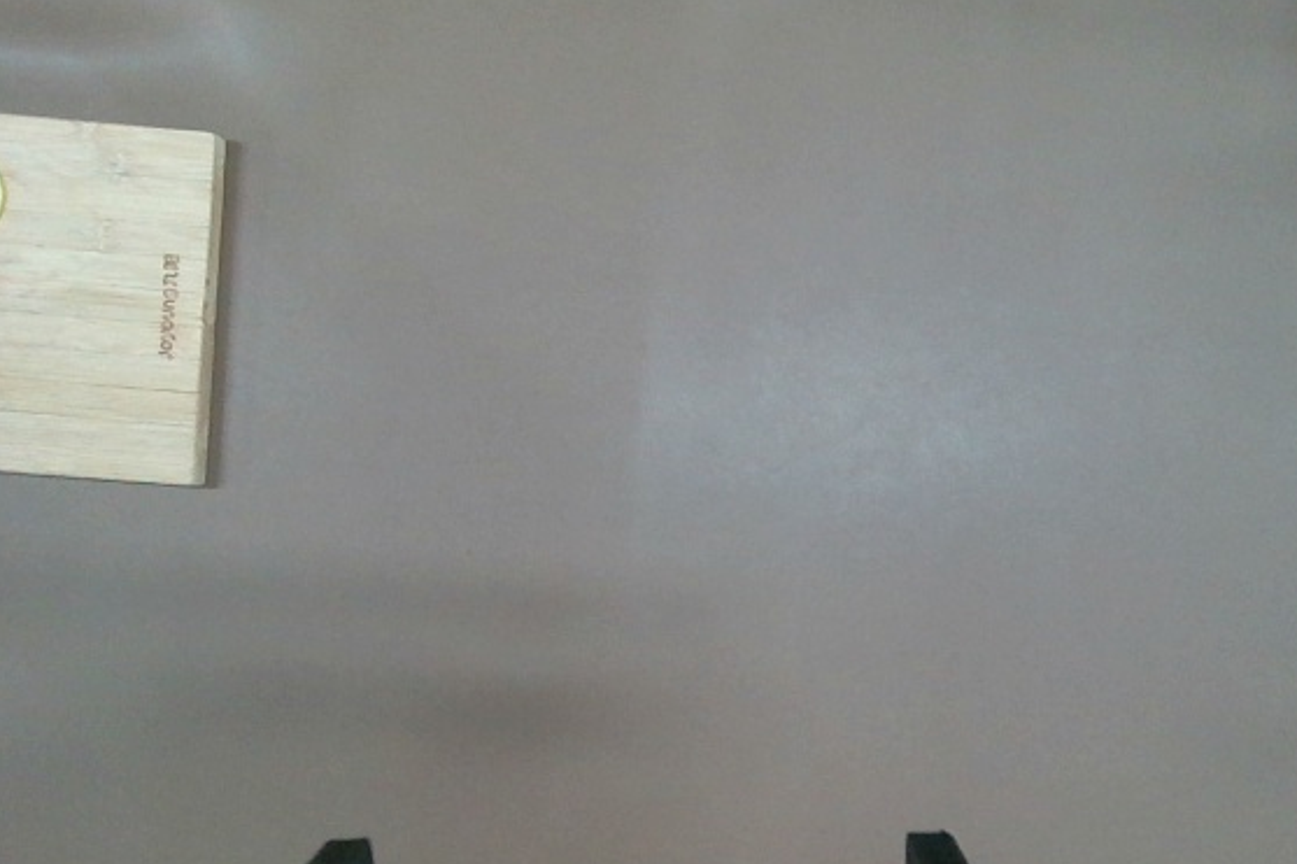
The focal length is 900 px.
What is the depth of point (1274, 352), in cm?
62.7
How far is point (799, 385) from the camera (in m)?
0.625
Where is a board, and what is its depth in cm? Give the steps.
Location: (84, 222)
Endpoints: (69, 473), (90, 122)
Size in the image = √((90 - 69)² + (473 - 122)²) = 352 px
Actual size ≈ 23.5 cm
Distance = focal length × actual size / size in the image = 900 × 23.5 / 352 = 60.1 cm
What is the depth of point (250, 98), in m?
0.614
